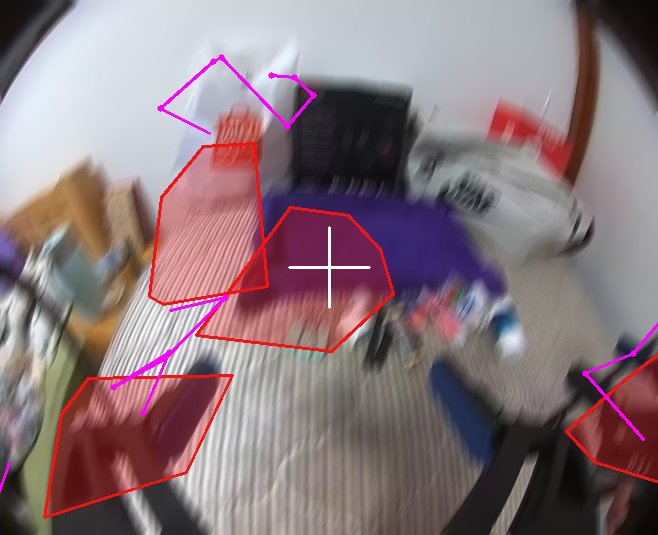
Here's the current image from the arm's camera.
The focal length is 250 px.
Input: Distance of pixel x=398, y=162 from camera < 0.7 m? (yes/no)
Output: yes
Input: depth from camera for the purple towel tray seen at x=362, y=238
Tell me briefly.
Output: Close to 0.393 m.
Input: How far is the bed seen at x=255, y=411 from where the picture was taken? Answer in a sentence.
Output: It's roughly 0.214 m from the lens.
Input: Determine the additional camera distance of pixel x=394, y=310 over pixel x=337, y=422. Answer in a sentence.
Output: That's about 0.063 m.
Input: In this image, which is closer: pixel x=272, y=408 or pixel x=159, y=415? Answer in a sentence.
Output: Pixel x=159, y=415 is closer.
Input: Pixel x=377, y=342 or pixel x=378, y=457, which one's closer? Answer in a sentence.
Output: The closer one is pixel x=378, y=457.
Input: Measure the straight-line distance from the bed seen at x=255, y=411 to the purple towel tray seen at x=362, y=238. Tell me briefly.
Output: Just about 0.293 m.
